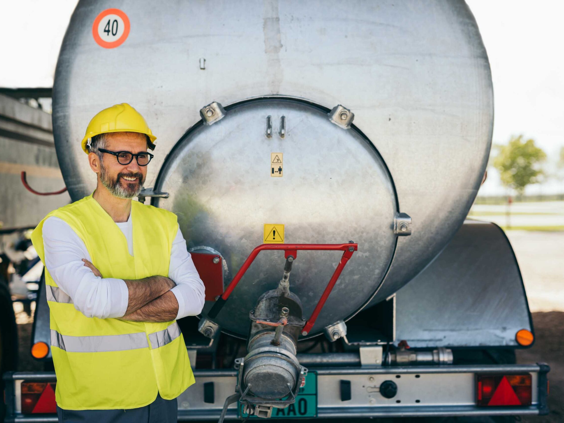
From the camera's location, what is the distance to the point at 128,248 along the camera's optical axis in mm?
1743

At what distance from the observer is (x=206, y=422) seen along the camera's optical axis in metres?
3.13

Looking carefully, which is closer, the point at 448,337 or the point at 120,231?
the point at 120,231

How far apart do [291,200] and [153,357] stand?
28.6 inches

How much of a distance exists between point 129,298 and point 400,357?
51.3 inches

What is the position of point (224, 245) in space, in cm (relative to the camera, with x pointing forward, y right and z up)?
(194, -22, -13)

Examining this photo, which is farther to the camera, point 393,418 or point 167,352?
point 393,418

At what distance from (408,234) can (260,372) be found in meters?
0.78

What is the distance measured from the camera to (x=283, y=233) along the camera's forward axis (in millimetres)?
1911

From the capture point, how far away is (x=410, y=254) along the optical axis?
2.15 meters

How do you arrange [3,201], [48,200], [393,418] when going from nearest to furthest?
[393,418] < [3,201] < [48,200]

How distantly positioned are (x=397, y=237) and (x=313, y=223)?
0.36 meters

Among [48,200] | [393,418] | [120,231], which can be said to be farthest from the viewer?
[48,200]

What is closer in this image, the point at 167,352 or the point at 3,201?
the point at 167,352

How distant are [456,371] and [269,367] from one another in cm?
95

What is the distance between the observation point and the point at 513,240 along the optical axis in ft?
53.6

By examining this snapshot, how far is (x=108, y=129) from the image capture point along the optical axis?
1713 millimetres

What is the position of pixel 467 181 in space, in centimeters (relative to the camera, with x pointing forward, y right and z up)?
(217, 80, 13)

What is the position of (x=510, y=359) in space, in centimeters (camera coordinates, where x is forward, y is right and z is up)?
(256, 115, -75)

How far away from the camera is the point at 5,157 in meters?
4.53

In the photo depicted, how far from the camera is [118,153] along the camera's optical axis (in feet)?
5.67

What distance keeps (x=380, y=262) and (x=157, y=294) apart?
2.86ft

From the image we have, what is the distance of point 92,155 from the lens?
1777mm
